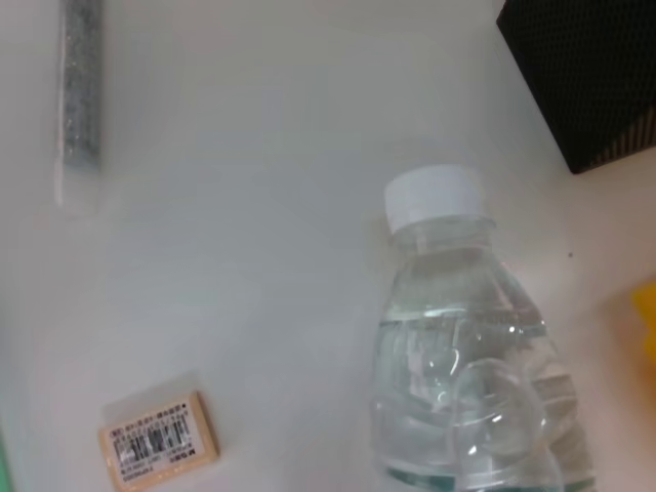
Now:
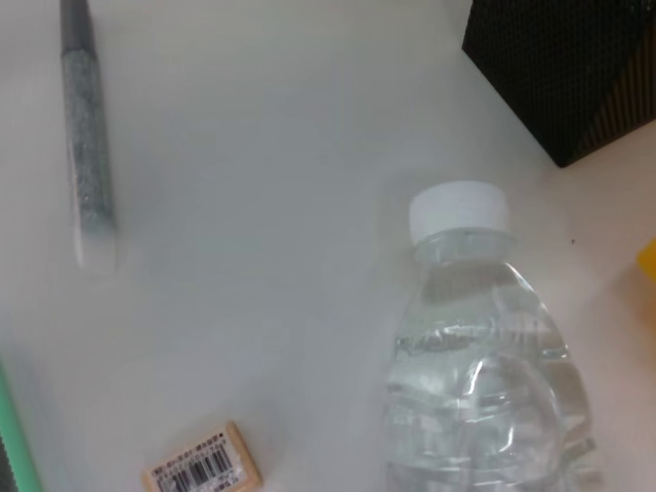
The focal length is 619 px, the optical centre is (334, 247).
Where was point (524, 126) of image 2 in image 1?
[545, 123]
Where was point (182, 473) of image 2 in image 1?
[140, 438]
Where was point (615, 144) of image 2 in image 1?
[635, 157]
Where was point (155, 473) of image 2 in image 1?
[112, 434]
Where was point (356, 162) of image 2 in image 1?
[363, 134]
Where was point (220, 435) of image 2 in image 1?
[183, 405]
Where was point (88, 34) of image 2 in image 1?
out of view
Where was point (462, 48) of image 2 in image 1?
[497, 22]
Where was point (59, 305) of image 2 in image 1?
[32, 242]
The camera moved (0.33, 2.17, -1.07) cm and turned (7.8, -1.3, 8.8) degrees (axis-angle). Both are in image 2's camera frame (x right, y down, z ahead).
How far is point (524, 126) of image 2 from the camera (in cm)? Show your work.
Same point in image 1: (545, 123)
Lens distortion: small
Corrected for the turn = (545, 123) rotated by (-7.8, 1.3, -8.8) degrees = (541, 177)
Shift in y = 177 - 126 = 51 px
Pixels from centre = 177 - 247 = -70 px
Depth = (focal length × move down - pixels from centre × move ahead) / shift = (619 × 2.17 - (-70) × (-1.07)) / 51 = (1343.23 - 74.9) / 51 = 1268.33 / 51 = 24.9 cm
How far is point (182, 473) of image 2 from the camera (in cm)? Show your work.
Same point in image 1: (140, 438)
Lens distortion: small
Corrected for the turn = (140, 438) rotated by (-7.8, 1.3, -8.8) degrees = (184, 562)
Shift in y = 562 - 473 = 89 px
Pixels from centre = 562 - 247 = 315 px
Depth = (focal length × move down - pixels from centre × move ahead) / shift = (619 × 2.17 - 315 × (-1.07)) / 89 = (1343.23 - (-337.05)) / 89 = 1680.28 / 89 = 18.9 cm
